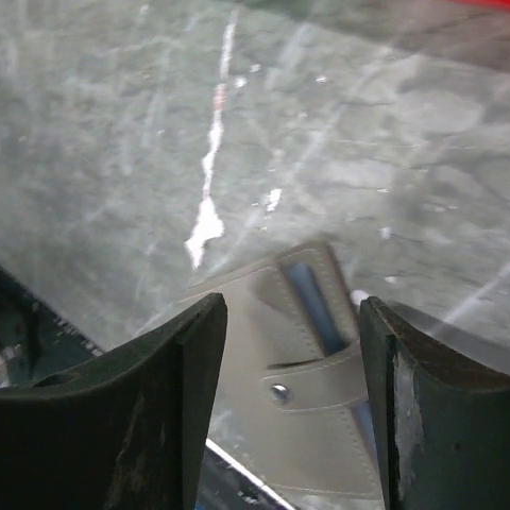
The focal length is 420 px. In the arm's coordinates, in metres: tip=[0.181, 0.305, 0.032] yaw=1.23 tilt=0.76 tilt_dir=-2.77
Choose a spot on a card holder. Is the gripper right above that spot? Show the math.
Card holder: pixel (294, 388)
Spot straight below the gripper: (330, 278)
Offset right in the image ≈ -0.005 m
Offset up in the image ≈ -0.044 m
Image right, in the arm's axes = (cos(yaw), sin(yaw)) = (cos(1.23), sin(1.23)) = (0.334, 0.942)
Image up, in the arm's axes = (-sin(yaw), cos(yaw)) = (-0.942, 0.334)
Move = offset right * image right + offset up * image up = -0.005 * (0.334, 0.942) + (-0.044) * (-0.942, 0.334) = (0.040, -0.019) m
Target = tip + move = (0.181, 0.305) + (0.040, -0.019) = (0.221, 0.286) m
Distance to move = sqrt(0.040^2 + (-0.019)^2) = 0.044 m
Lined up (within 0.02 m)? 0.044 >= 0.02, so no
